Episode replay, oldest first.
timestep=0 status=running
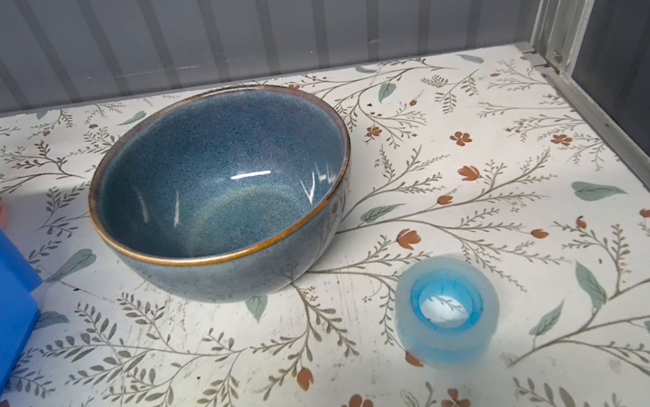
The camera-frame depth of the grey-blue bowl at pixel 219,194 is 11.4 inches.
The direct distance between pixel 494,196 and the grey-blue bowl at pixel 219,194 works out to 7.5 inches.
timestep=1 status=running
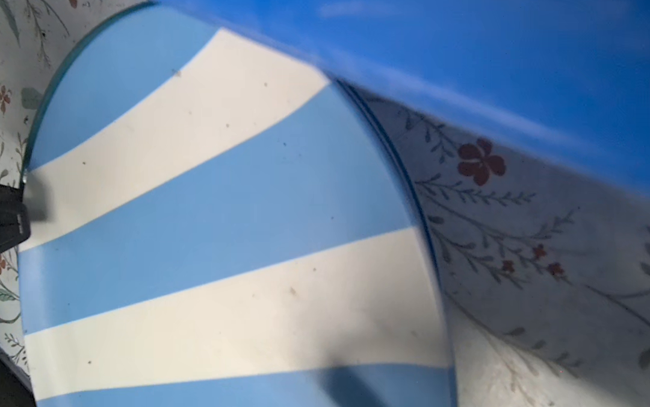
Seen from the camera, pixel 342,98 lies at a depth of 3.6 inches.
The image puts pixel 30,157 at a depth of 7.0 inches.
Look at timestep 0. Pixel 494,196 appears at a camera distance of 10.6 inches.
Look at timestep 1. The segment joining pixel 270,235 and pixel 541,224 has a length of 3.1 inches.
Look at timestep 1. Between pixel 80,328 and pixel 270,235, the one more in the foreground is pixel 270,235.
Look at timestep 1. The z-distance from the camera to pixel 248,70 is 4.2 inches.
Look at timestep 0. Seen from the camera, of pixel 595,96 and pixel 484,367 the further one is pixel 595,96.
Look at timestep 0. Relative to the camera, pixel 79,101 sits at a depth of 18.7 inches.
